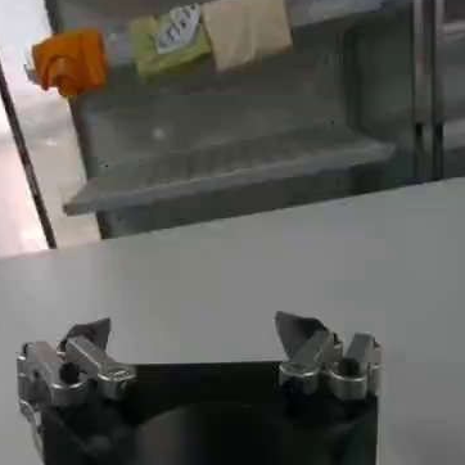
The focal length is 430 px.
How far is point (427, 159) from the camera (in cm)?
100.7
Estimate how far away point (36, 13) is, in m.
1.540
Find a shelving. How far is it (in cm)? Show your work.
Location: (312, 150)
Endpoints: (77, 192), (373, 140)
Apparent span = √((373 − 77)² + (192 − 140)²) = 301 px
Real span ≈ 86.8 cm
Depth = focal length × real span ÷ apparent span = 430 × 86.8 ÷ 301 = 124.0 cm
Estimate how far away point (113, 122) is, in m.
1.491
